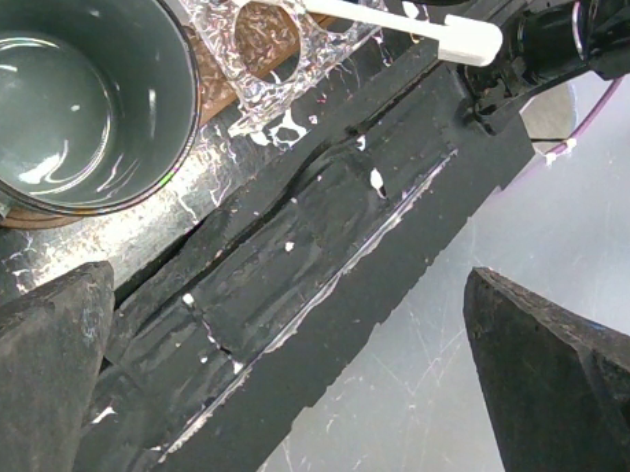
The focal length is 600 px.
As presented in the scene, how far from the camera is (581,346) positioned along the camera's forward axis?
3.71 inches

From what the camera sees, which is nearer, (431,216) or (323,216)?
(323,216)

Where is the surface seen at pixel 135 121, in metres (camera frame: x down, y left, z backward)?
(-0.050, 0.078, -0.253)

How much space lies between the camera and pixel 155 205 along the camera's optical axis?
1.090 ft

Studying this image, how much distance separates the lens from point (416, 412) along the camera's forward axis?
462 millimetres

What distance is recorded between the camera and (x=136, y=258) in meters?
0.33

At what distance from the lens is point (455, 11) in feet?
1.60

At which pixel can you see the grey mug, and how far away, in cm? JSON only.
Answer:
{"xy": [67, 83], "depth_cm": 26.5}

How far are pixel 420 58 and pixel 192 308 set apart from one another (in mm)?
268

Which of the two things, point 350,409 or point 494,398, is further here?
point 350,409

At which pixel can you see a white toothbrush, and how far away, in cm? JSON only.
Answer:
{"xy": [467, 41], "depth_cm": 27.1}

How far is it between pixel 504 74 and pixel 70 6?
39.3 cm

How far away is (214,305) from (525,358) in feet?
0.88

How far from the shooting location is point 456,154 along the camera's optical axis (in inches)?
19.29

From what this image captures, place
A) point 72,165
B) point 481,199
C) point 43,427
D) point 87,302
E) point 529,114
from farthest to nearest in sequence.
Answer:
point 529,114
point 481,199
point 72,165
point 87,302
point 43,427

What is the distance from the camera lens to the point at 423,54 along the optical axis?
0.47 m

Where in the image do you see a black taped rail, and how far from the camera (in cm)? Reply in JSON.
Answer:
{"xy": [301, 243], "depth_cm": 39.8}

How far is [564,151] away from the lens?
588 millimetres

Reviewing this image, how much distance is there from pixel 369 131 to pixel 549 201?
0.23 metres

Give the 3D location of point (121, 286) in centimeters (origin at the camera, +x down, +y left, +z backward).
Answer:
(2.7, 10.6, -32.3)
